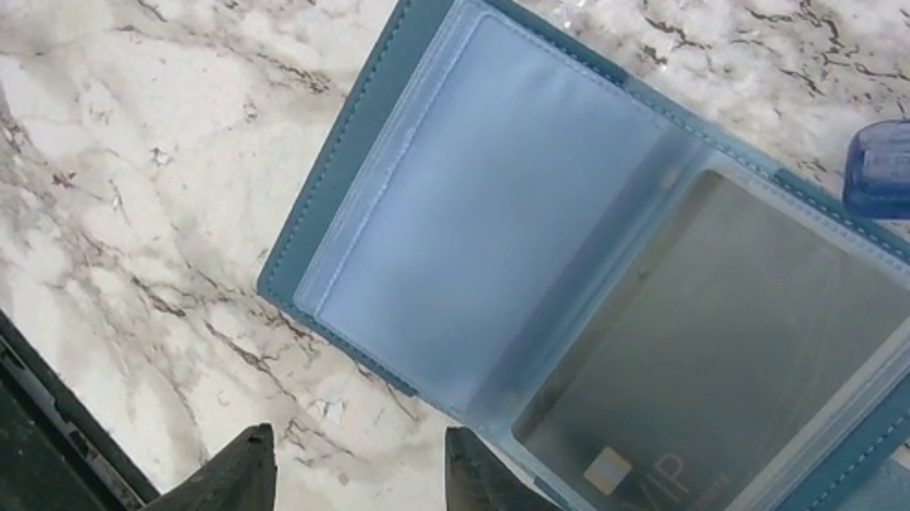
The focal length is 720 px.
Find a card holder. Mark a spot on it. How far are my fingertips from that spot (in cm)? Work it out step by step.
Where the fingertips would meet: pixel (358, 443), depth ≈ 14.9 cm
Card holder: pixel (521, 234), depth ≈ 18.5 cm
Ahead = object depth − fingertip depth = 18.5 − 14.9 = 3.6 cm
Right of the fingertips ≈ 4.0 cm
Down from the fingertips ≈ -4.9 cm
Total distance = √(ahead² + right² + down²) = √(3.6² + 4.0² + (-4.9)²) = 7.3 cm
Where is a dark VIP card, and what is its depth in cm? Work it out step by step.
Pixel: (741, 320)
Opposite edges: (595, 508), (817, 231)
Apparent size = √((817 − 595)² + (508 − 231)²) = 355 px
Real size ≈ 8.6 cm
Distance from the camera = focal length × real size / apparent size = 720 × 8.6 / 355 = 17.4 cm
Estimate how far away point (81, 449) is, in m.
0.323
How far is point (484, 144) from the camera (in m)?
0.182
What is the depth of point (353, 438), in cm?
24.1
